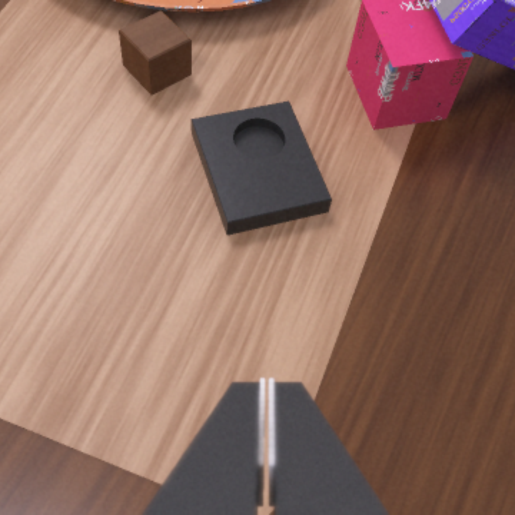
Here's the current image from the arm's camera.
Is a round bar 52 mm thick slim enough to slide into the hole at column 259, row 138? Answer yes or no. No.
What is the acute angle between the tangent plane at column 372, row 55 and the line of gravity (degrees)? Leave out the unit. 0
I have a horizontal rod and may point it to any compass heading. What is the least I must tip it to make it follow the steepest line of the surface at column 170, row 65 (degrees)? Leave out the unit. 90
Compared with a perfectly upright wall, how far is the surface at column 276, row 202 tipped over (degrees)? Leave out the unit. 89
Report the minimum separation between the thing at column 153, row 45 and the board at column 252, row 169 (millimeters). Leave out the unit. 33
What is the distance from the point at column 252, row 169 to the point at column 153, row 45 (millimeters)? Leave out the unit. 85
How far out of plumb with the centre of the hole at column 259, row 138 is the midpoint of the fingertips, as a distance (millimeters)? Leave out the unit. 194
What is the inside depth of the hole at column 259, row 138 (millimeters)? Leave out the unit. 7
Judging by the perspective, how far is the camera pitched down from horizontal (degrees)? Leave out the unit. 60
